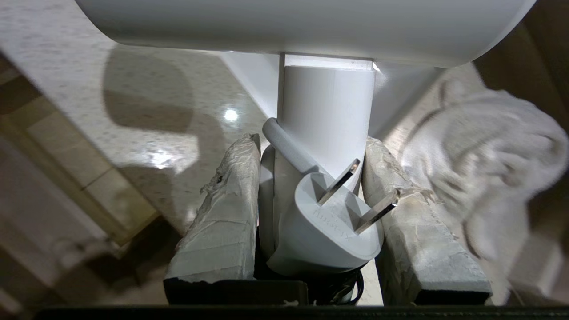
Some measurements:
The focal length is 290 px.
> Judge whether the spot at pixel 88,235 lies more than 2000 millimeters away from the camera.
no
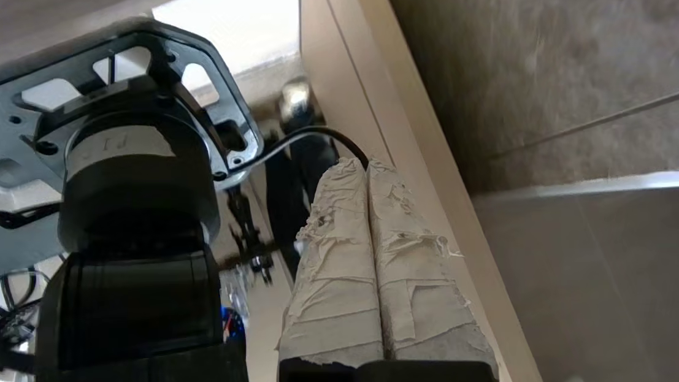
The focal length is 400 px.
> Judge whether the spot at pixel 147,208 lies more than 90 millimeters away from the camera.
yes
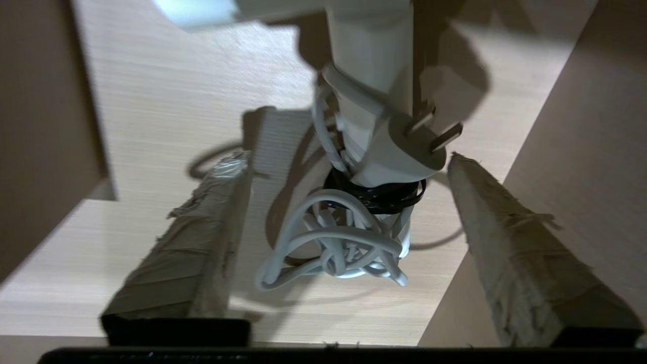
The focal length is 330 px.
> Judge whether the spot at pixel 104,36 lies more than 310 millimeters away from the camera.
no
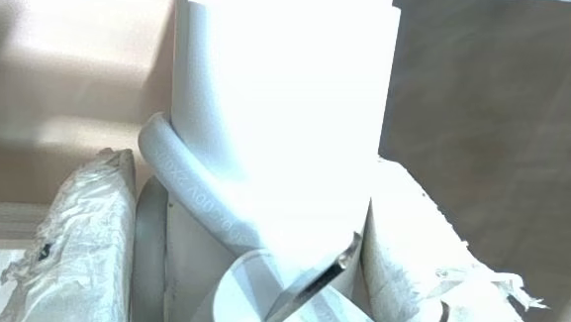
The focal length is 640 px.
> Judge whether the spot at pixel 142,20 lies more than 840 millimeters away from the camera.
no
